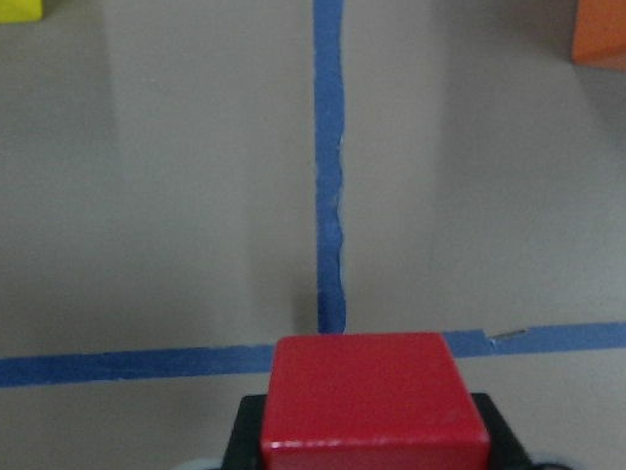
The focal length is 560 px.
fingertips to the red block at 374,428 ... 3.3 cm
